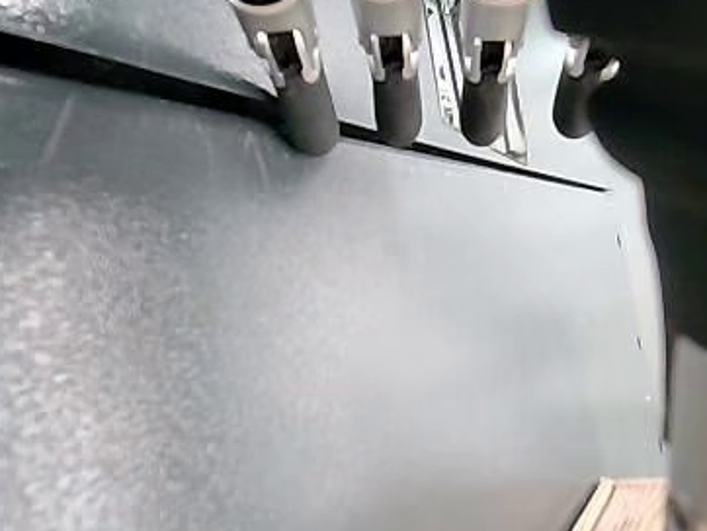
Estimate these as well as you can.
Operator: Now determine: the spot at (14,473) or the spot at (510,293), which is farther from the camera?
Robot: The spot at (510,293).
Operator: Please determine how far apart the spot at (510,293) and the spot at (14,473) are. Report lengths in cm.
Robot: 23.0 centimeters.
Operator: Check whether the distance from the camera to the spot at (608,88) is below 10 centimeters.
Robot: Yes.
